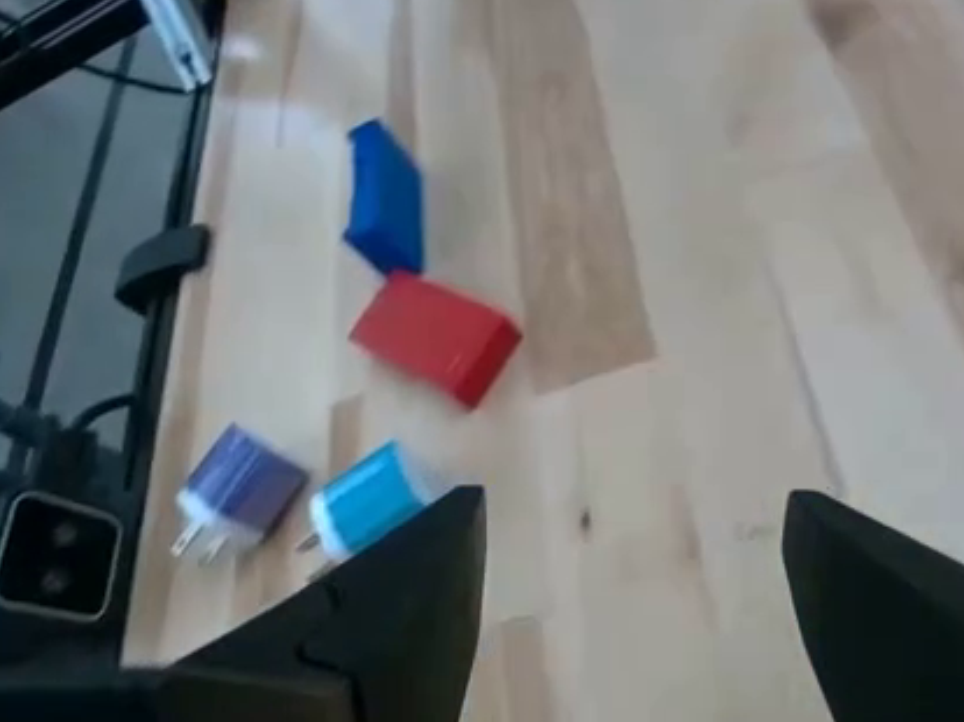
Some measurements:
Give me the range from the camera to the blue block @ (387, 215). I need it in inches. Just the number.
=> 11.9
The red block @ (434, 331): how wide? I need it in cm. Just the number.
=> 3.4
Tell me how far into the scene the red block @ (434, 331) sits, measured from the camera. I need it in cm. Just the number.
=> 27.8
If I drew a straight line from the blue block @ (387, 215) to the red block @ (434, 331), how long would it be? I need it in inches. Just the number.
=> 2.3
